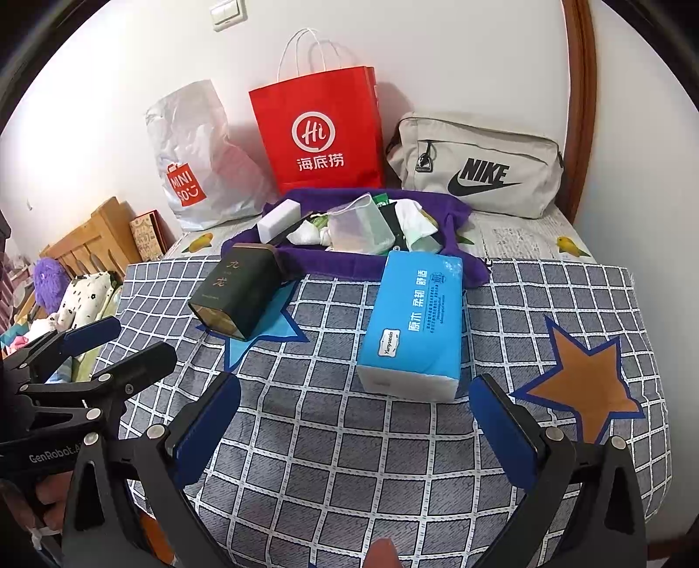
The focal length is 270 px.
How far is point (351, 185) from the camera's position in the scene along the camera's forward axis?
51.0cm

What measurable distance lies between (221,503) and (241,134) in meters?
0.72

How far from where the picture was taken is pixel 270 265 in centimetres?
34.6

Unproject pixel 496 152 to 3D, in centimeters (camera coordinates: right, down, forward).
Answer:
(26.0, -26.6, 39.1)

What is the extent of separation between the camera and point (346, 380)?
0.27m

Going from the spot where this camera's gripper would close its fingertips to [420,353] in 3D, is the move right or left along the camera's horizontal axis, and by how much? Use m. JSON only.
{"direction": "right", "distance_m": 0.054}

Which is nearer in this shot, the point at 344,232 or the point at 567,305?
the point at 567,305

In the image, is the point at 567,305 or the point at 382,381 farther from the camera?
the point at 567,305

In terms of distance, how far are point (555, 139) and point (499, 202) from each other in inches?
12.59

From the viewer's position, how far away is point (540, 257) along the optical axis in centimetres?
35.5

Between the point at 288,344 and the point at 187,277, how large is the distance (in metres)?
0.27

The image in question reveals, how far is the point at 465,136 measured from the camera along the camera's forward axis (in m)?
0.40

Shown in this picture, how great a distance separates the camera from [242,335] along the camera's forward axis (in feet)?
1.02

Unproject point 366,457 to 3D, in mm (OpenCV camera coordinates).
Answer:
(11, 144, 211)

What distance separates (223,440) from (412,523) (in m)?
0.20

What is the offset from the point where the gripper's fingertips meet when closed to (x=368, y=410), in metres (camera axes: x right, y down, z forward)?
(0.011, 0.072, 0.111)

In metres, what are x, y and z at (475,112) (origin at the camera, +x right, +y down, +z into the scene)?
(0.271, -0.418, 0.456)

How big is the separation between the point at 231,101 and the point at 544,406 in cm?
81.5

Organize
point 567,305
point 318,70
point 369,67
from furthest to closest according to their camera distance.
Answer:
point 318,70
point 369,67
point 567,305

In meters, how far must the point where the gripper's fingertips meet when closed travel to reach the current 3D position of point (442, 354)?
0.11

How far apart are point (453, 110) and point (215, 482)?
75.2 centimetres

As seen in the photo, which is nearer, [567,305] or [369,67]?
[567,305]

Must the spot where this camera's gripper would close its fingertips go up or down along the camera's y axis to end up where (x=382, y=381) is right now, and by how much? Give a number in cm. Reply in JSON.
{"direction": "down", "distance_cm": 3.8}

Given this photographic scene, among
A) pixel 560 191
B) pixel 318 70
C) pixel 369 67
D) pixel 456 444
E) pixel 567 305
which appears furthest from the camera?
pixel 560 191

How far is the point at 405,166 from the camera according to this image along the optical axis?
48.2 cm

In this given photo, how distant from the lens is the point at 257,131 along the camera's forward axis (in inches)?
21.16

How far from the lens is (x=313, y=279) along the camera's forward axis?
1.237 feet
